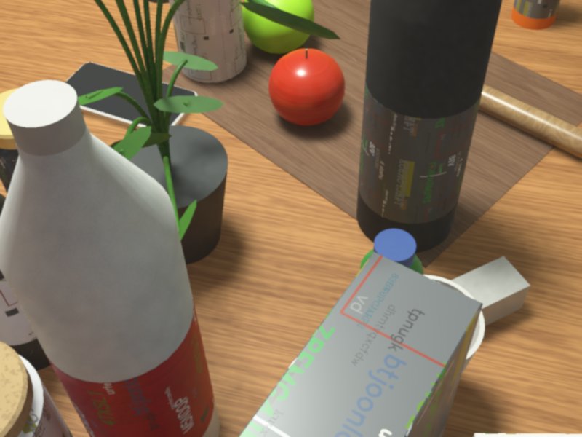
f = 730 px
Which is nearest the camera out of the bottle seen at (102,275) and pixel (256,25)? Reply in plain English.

The nearer one is the bottle seen at (102,275).

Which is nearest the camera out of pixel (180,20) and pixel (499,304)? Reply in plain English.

The nearer one is pixel (499,304).

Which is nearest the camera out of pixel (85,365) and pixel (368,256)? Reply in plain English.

The nearer one is pixel (85,365).

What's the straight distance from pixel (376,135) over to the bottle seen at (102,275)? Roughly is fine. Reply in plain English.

Close to 11 inches.

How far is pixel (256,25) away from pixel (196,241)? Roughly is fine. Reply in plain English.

My estimate is 11 inches.

